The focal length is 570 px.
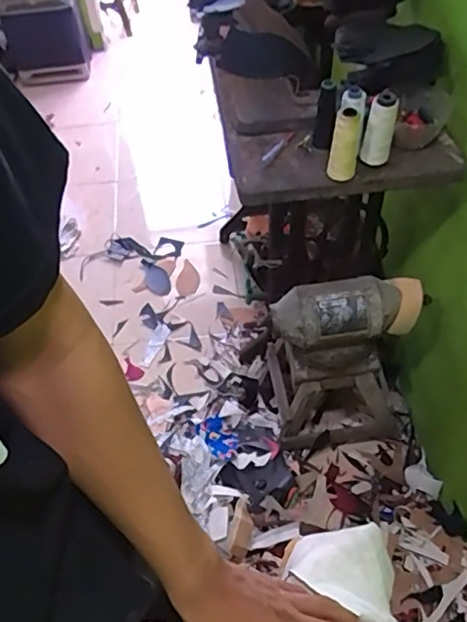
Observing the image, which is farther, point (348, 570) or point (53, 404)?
point (348, 570)

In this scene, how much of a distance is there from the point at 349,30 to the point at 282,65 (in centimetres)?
19.1

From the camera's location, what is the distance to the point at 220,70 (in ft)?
3.823

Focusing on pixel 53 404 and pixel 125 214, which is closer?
pixel 53 404

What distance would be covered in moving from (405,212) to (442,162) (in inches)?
13.14

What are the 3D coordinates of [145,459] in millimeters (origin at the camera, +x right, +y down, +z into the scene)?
(-65, 109, 406)

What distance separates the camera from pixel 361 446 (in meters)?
1.466

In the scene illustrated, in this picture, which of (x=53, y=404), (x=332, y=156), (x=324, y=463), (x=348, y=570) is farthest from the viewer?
(x=324, y=463)

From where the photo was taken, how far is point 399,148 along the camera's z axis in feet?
3.406

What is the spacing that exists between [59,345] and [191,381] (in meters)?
1.291

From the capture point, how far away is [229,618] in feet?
1.447

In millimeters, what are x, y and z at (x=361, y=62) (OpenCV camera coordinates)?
(240, -462, 1115)

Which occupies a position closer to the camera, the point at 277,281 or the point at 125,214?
the point at 277,281

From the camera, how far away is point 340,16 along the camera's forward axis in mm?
1280

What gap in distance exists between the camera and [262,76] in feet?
3.824

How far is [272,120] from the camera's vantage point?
1.080 m

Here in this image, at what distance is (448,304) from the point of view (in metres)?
1.202

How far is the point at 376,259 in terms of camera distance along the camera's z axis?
1561mm

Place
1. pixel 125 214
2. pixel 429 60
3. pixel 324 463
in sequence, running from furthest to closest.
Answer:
1. pixel 125 214
2. pixel 324 463
3. pixel 429 60

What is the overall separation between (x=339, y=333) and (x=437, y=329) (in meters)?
0.293

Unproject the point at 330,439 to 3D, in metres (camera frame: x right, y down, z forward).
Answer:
(0.252, 0.335, 1.449)

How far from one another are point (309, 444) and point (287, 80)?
2.756ft

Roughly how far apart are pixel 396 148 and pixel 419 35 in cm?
26.2
